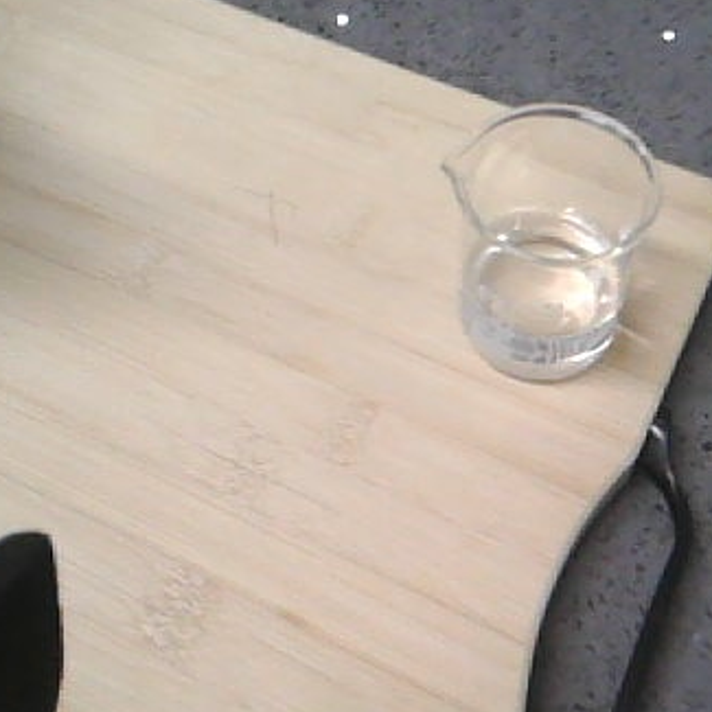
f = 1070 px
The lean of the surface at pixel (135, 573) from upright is 90°.
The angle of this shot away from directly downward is 31°.
